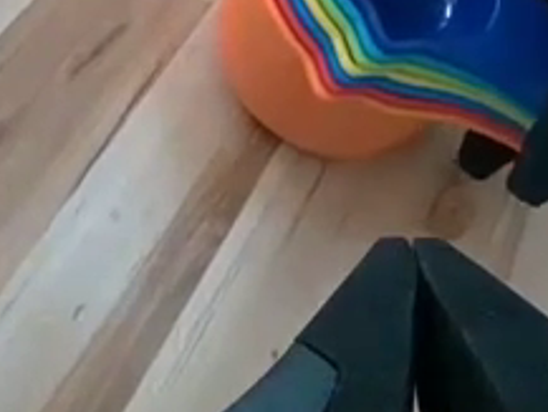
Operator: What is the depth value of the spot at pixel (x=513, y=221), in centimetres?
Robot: 29.9
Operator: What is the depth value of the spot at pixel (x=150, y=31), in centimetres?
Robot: 26.4
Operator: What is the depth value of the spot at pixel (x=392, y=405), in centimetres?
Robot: 6.4
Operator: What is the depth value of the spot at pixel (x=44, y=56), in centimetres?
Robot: 24.7
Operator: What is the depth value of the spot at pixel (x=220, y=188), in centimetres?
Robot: 25.7
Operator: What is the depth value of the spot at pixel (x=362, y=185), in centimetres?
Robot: 27.8
